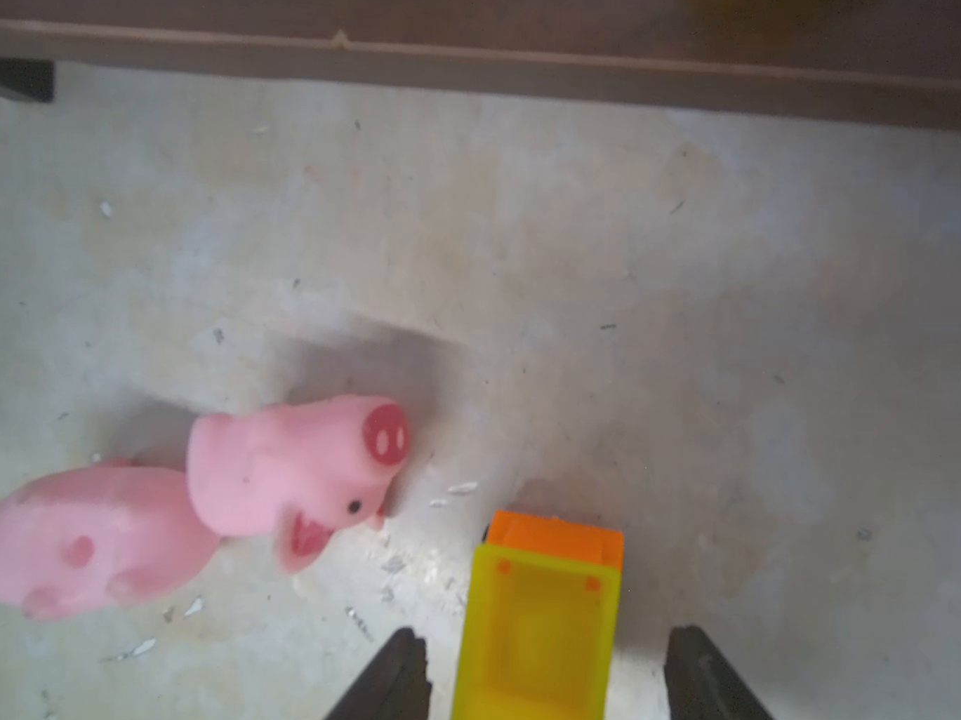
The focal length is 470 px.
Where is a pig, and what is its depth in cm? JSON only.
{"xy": [290, 469], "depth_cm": 8.9}
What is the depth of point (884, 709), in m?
0.101
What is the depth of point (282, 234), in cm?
11.8
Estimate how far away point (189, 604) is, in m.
0.130
